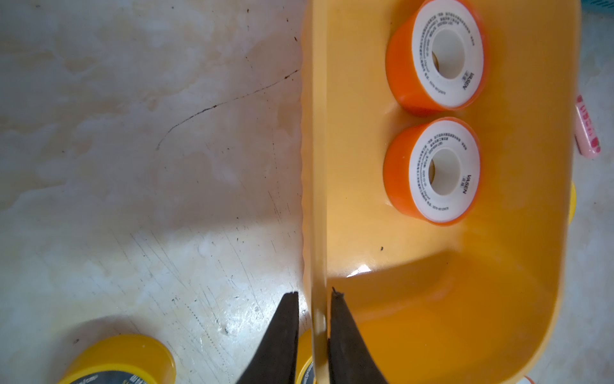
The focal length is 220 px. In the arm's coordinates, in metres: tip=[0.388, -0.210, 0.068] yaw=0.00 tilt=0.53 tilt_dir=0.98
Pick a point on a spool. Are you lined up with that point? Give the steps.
Spool: pixel (448, 19)
Going straight down, the gripper lands at: (309, 307)
Gap right in the image: about 0.106 m
Gap up in the image: about 0.153 m
Image right, in the arm's axes = (cos(yaw), sin(yaw)) = (cos(0.00), sin(0.00)) = (1.000, 0.000)
Image up, in the arm's axes = (-sin(yaw), cos(yaw)) = (0.000, 1.000)
Move = gap right * image right + gap up * image up = 0.106 * (1.000, 0.000) + 0.153 * (0.000, 1.000) = (0.106, 0.153) m
Goal = tip + move = (0.388, -0.210) + (0.106, 0.153) = (0.494, -0.057) m
Distance to move = sqrt(0.106^2 + 0.153^2) = 0.186 m
Lined up (within 0.02 m)? 0.186 >= 0.02, so no
